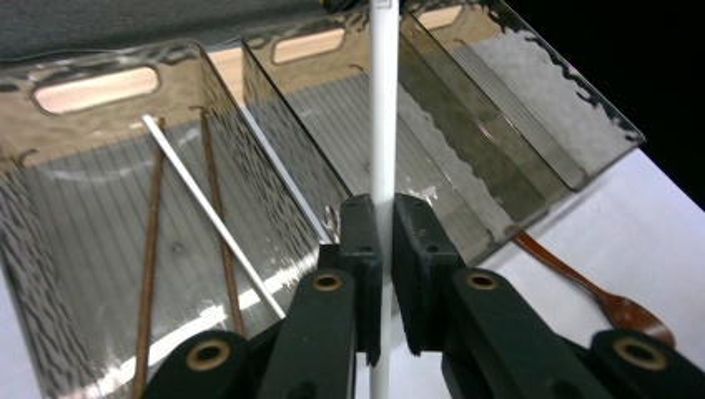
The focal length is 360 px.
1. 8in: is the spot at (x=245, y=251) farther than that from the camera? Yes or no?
Yes
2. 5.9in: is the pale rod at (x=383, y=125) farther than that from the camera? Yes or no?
No
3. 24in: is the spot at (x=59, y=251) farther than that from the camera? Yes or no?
No
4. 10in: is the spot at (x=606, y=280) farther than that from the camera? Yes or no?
Yes
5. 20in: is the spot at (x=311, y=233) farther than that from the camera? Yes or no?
No
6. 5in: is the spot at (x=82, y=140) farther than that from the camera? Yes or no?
Yes
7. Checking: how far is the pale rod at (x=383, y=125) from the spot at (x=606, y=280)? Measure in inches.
15.9
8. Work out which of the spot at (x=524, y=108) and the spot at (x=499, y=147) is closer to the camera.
spot at (x=499, y=147)
